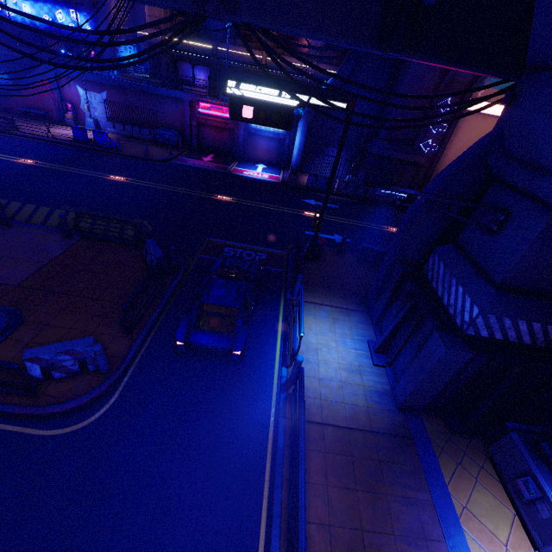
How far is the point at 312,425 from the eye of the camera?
7426 mm

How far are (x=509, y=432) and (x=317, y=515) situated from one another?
521 cm

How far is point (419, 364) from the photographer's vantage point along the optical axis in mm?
7527

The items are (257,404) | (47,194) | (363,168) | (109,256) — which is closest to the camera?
(257,404)

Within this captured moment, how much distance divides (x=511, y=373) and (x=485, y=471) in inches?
106

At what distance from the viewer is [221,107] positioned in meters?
25.8

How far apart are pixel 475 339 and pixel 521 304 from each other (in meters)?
1.30

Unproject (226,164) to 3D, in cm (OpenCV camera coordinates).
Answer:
(-471, -1060, 2619)

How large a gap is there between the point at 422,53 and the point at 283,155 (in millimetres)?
22174

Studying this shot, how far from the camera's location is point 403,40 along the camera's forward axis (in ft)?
24.5

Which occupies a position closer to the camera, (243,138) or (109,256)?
(109,256)

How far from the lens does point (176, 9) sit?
7.51 meters

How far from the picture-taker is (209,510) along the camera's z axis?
5.83 meters

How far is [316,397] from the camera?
8117 mm

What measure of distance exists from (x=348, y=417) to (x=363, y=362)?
85.7 inches

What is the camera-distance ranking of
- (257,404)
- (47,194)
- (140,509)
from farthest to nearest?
(47,194) → (257,404) → (140,509)

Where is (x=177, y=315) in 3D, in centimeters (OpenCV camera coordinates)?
(-359, 143, 1004)

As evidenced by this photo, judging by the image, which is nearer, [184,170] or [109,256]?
[109,256]

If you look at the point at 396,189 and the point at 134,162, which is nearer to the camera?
the point at 396,189

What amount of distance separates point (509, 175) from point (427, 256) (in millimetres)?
3437

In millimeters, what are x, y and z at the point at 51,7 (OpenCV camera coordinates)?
(-26508, -31698, 32562)

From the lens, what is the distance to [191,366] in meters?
8.45

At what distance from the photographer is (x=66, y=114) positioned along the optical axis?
26.9 m
